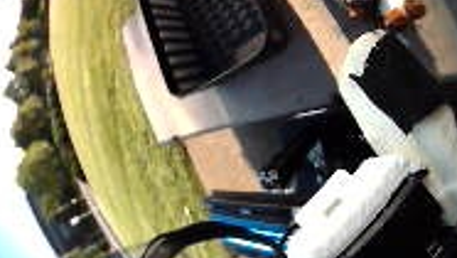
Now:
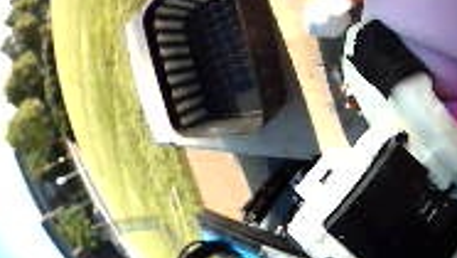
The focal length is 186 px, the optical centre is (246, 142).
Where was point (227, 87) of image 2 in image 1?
[224, 48]
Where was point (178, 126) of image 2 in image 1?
[176, 90]
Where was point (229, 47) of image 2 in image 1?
[223, 7]
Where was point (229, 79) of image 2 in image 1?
[226, 39]
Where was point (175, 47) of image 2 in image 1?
[171, 21]
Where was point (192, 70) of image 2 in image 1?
[189, 41]
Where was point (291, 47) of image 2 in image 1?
out of view
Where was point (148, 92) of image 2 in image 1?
[147, 87]
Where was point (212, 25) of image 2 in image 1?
out of view
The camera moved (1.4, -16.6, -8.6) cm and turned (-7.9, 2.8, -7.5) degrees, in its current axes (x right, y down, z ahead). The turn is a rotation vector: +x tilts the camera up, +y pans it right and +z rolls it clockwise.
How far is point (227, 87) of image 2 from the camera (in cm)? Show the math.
Same point in image 1: (224, 48)
Lens distortion: too large to triangulate
Depth ≈ 50.1 cm
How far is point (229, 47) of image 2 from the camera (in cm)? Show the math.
Same point in image 1: (223, 7)
Lens distortion: too large to triangulate
Depth ≈ 44.6 cm
